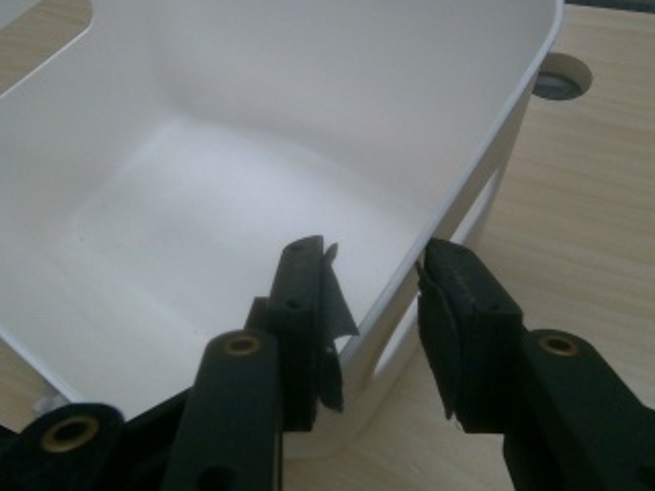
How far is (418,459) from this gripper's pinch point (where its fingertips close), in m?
0.140

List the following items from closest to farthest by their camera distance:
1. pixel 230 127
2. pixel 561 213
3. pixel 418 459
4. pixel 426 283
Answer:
1. pixel 426 283
2. pixel 418 459
3. pixel 561 213
4. pixel 230 127

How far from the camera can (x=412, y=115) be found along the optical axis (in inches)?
9.56

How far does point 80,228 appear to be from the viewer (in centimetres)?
29.0

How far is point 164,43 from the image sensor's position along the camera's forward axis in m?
0.295

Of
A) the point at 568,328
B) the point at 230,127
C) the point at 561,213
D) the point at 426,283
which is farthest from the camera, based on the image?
the point at 230,127

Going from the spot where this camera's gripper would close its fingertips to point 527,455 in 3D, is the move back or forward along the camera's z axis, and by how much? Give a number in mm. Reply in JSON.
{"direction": "back", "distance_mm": 46}

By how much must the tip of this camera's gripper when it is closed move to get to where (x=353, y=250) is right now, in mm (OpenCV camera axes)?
(5, -3, 150)

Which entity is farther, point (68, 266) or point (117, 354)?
point (68, 266)

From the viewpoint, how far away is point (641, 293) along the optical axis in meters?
0.233

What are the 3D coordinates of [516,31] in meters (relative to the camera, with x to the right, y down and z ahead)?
(0.078, -0.088, 0.181)

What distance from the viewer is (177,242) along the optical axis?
27.9 cm

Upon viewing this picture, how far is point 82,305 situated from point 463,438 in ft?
0.719

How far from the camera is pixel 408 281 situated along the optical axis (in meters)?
0.100

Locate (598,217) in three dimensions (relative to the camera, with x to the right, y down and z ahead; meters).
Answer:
(0.158, -0.016, 0.257)

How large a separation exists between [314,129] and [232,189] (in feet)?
0.217

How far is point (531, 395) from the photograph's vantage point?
0.207ft

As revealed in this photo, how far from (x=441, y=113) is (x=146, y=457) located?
0.214m

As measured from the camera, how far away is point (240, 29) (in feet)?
0.883

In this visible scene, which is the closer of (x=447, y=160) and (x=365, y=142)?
(x=447, y=160)

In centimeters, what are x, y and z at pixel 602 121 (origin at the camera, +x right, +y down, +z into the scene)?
(18.1, -8.1, 28.8)

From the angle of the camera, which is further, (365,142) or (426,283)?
(365,142)

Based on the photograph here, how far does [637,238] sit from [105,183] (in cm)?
33.3

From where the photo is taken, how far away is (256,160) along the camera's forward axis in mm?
302

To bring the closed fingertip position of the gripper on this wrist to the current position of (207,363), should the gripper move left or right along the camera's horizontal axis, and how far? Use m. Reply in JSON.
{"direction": "left", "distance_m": 0.028}

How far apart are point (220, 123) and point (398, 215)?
0.147 m
